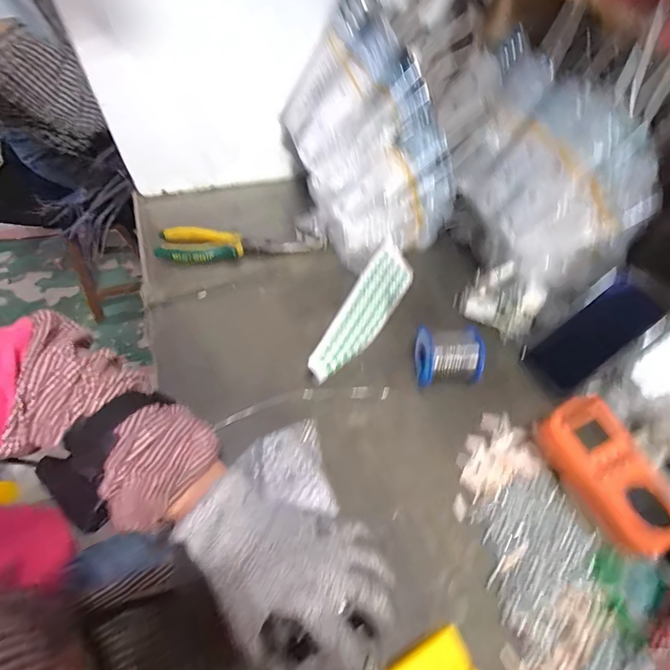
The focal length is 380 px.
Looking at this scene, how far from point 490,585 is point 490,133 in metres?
0.496

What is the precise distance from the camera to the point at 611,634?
318 mm

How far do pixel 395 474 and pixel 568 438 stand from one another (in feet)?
0.559

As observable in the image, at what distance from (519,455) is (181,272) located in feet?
1.521

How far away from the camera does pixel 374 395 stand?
439 mm

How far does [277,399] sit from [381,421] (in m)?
0.116

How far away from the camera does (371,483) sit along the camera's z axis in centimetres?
39.4

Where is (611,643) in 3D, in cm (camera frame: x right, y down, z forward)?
(22.8, 25.2, 31.5)

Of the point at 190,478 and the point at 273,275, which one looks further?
the point at 273,275

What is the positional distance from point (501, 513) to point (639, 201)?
379 millimetres

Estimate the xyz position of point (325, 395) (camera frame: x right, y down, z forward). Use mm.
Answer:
(-9, 66, 434)

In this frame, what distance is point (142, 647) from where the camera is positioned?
415 mm

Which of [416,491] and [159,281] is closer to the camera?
[416,491]

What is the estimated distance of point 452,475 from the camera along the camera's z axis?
0.395 metres

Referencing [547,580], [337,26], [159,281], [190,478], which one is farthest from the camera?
[159,281]

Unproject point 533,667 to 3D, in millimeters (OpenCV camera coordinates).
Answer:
(163, 269, 318)

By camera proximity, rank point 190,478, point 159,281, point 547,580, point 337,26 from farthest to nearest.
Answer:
point 159,281 → point 337,26 → point 547,580 → point 190,478

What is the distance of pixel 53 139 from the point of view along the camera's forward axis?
85.3 cm

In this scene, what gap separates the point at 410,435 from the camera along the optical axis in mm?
419

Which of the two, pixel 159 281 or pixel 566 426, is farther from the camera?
pixel 159 281

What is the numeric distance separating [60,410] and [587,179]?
52.3 cm

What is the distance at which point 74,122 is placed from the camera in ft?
2.180

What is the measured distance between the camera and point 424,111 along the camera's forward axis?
1.523 feet
